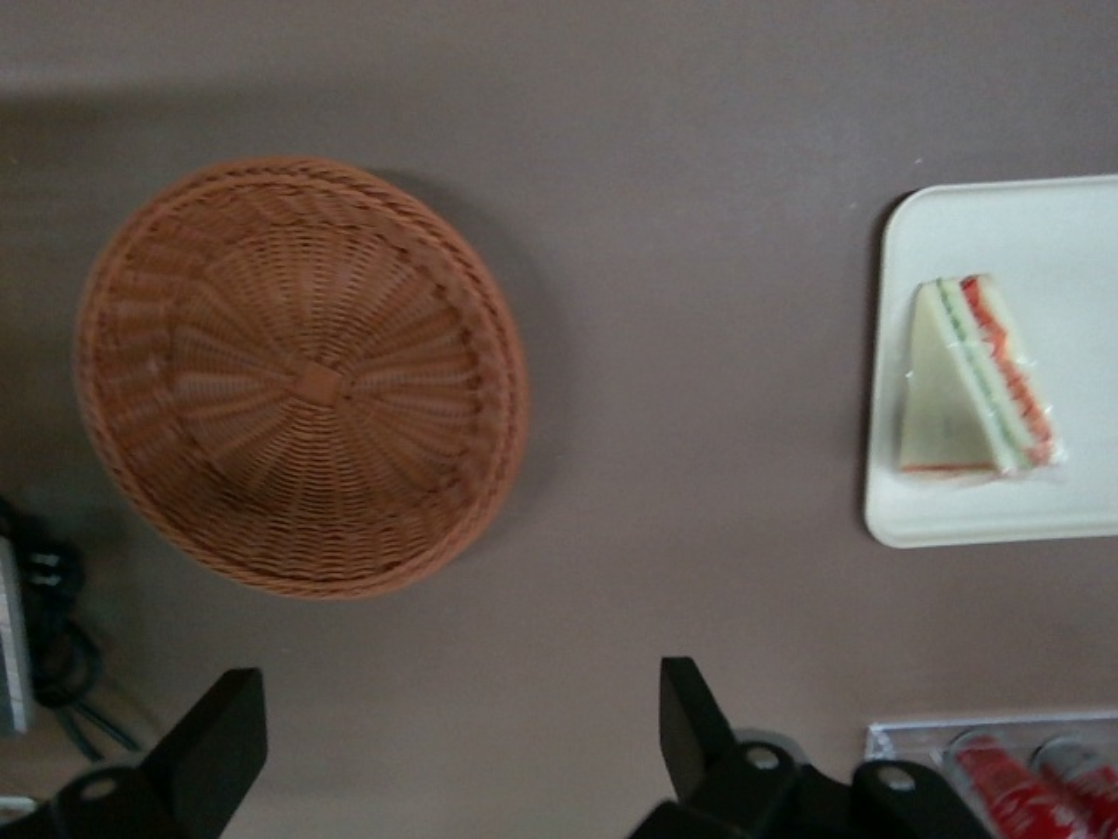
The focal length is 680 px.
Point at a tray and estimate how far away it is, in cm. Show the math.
Location: (1038, 235)
Endpoints: (991, 184), (991, 540)
Apparent size = 540 - 184 = 356 px
True size ≈ 26.6 cm
Depth = focal length · true size / apparent size = 680 · 26.6 / 356 = 50.8 cm
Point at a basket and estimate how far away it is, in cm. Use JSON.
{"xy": [304, 380], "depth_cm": 48.2}
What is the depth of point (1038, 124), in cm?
44.7
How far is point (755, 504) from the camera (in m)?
0.521
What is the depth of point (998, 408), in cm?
44.1
